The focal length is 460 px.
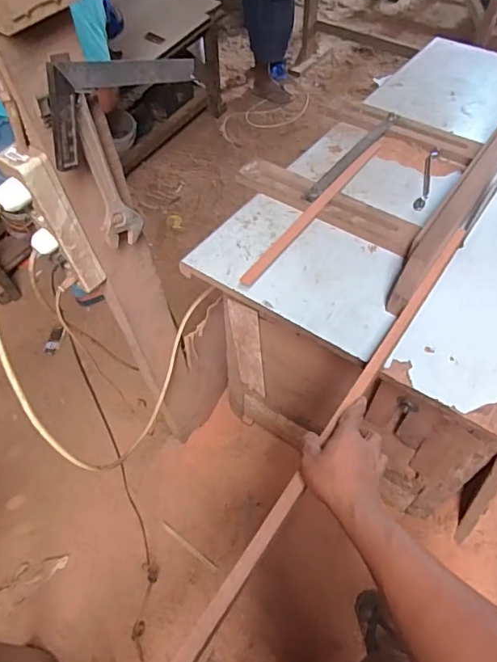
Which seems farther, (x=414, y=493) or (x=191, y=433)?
(x=191, y=433)

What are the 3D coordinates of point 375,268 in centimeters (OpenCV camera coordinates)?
(22.6, -11.2, 82.4)

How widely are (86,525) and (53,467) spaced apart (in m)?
0.241

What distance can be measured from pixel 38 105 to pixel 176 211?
1648mm

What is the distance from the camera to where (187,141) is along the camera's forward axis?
223.0cm

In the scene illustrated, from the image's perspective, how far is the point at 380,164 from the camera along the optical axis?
0.994 meters

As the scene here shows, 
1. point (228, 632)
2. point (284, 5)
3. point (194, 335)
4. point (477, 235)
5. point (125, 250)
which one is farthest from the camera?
point (284, 5)

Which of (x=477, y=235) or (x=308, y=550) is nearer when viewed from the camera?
(x=477, y=235)

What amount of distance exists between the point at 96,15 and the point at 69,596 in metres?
1.541

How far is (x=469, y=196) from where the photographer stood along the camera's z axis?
2.693 feet

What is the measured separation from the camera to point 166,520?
4.390 feet

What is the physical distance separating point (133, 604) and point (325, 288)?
100.9cm

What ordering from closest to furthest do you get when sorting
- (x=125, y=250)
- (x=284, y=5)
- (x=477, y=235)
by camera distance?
1. (x=125, y=250)
2. (x=477, y=235)
3. (x=284, y=5)

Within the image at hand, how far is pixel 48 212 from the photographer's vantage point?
583 mm

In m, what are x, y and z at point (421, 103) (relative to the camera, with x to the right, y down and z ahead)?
(0.432, -0.568, 1.140)

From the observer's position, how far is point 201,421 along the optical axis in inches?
57.40

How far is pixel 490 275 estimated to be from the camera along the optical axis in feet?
2.664

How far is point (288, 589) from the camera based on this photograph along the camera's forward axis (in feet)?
3.958

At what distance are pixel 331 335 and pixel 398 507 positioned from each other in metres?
0.677

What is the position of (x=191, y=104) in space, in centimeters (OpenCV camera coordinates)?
(-27.4, -108.2, 218.5)

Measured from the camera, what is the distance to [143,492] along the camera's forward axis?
1405 millimetres

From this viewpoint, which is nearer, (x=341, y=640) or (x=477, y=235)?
(x=477, y=235)

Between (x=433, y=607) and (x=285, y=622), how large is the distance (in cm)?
92.9
